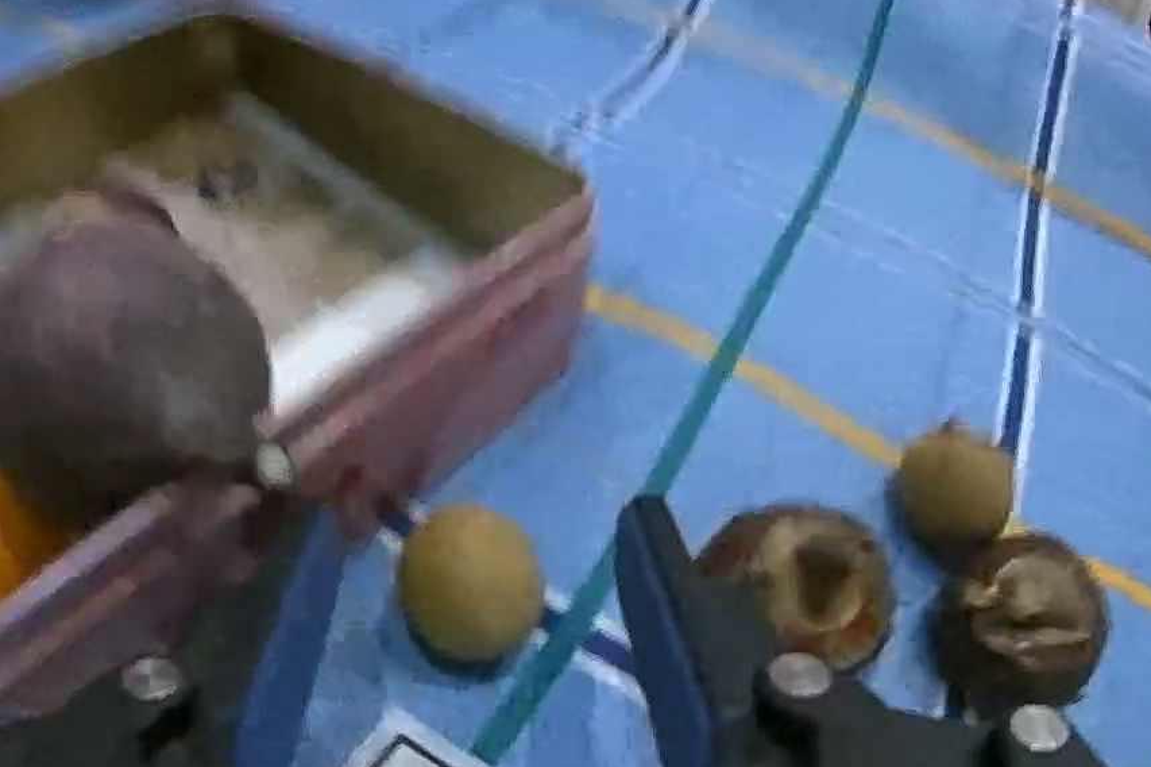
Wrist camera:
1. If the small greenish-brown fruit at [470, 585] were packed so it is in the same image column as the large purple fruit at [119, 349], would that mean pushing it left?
yes
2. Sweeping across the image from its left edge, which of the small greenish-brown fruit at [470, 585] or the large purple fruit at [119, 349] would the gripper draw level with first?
the large purple fruit
